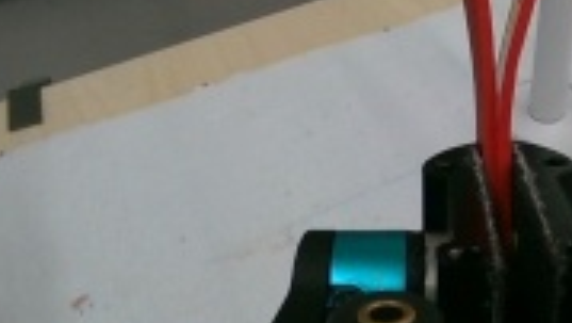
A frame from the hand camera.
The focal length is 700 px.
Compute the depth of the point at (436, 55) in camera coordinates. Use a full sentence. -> The z-distance from the camera to the point at (436, 55) is 45.0 centimeters.
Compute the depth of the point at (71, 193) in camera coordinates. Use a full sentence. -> The z-distance from the camera to the point at (71, 193) is 41.0 centimeters.
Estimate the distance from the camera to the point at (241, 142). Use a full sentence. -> The point at (241, 142) lies at roughly 41.8 centimeters from the camera.
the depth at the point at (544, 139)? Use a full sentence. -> Measured from the camera, the point at (544, 139) is 36.2 centimeters away.
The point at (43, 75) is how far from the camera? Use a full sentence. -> The distance from the camera to the point at (43, 75) is 168.1 centimeters.
